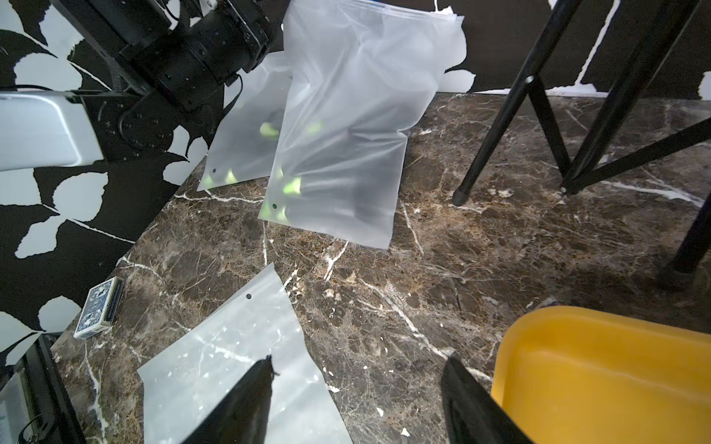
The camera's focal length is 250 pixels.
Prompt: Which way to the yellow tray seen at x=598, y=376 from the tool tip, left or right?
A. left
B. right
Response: B.

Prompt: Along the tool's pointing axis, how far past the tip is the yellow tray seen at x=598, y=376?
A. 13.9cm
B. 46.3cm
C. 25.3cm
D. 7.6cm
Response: D.

